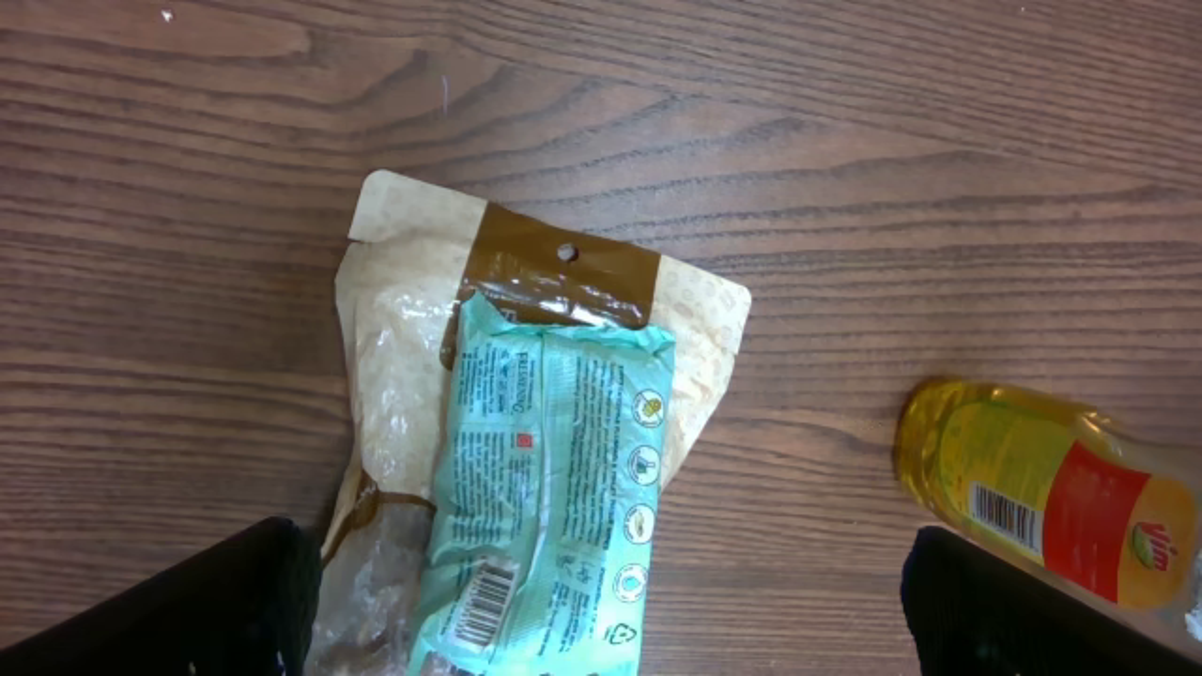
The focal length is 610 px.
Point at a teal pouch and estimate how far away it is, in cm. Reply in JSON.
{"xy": [560, 387], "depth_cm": 20.0}
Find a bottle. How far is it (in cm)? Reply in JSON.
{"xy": [1071, 496], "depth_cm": 19.8}
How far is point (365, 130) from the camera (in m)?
0.218
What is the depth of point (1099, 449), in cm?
20.1
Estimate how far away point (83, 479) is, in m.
0.218
